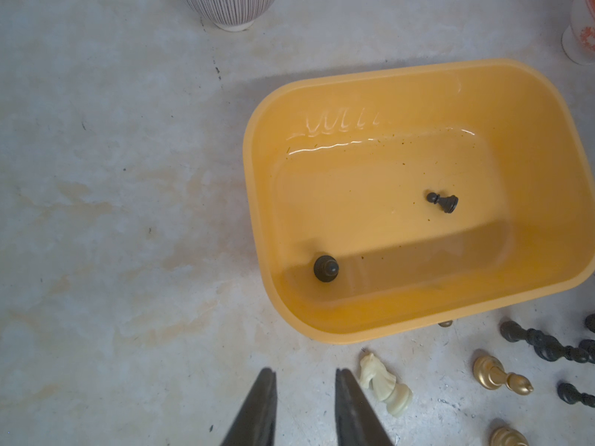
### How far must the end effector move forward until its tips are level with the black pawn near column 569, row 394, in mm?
approx. 69mm

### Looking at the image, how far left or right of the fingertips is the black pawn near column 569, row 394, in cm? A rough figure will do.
23cm right

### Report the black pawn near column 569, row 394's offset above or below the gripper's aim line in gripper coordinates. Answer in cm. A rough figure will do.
12cm down

